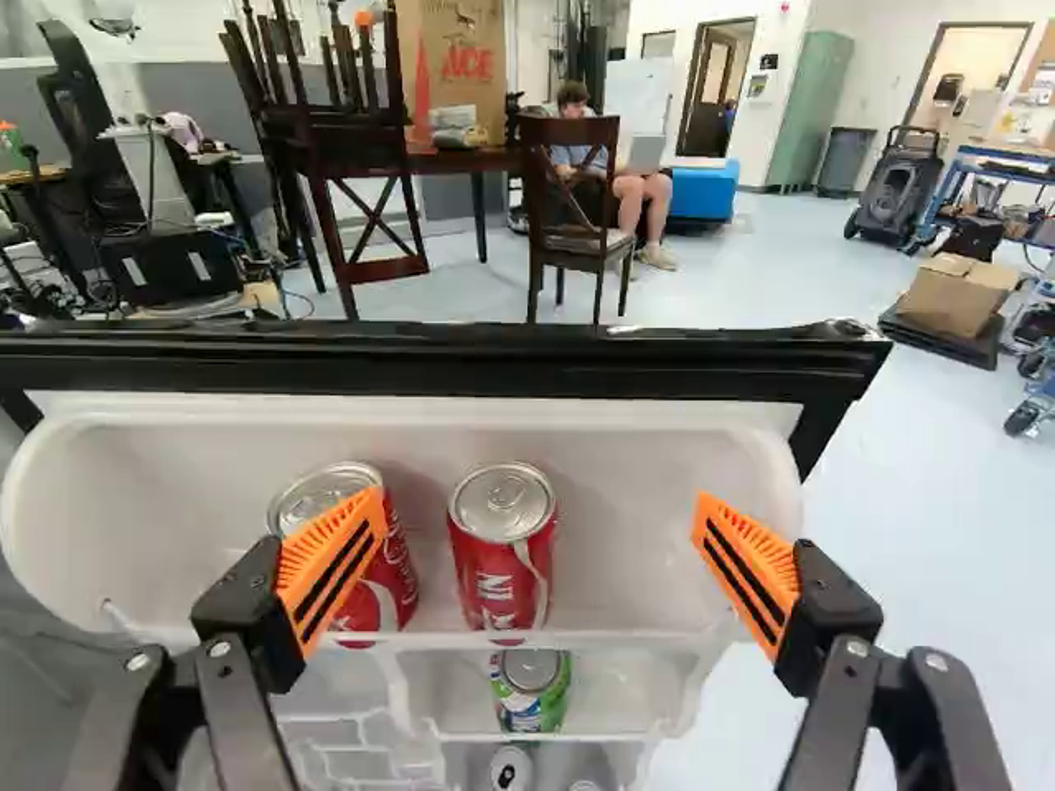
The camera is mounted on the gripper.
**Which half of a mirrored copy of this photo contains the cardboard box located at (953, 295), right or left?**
left

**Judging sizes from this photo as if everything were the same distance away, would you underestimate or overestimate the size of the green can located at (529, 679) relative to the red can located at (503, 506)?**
underestimate

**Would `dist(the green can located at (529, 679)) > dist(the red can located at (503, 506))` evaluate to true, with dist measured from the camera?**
yes

